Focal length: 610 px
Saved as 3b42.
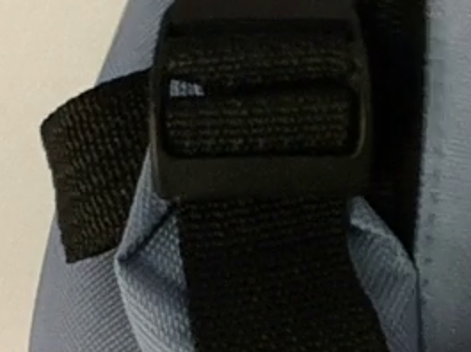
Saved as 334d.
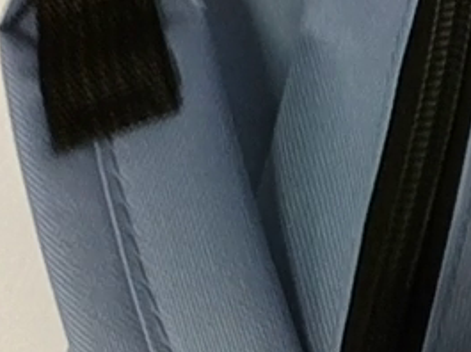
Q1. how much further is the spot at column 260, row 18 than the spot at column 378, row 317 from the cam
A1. 0.03 meters

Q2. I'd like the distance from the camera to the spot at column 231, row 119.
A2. 0.12 meters

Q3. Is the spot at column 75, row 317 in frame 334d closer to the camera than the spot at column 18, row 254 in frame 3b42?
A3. yep

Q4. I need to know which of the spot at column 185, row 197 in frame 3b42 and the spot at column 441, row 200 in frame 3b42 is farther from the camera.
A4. the spot at column 441, row 200 in frame 3b42

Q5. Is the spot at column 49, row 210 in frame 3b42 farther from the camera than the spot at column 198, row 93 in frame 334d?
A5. yep

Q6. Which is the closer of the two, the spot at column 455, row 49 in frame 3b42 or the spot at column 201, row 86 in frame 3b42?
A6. the spot at column 201, row 86 in frame 3b42

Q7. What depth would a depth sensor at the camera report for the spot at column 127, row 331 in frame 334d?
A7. 0.11 meters

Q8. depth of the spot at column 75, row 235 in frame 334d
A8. 0.12 meters

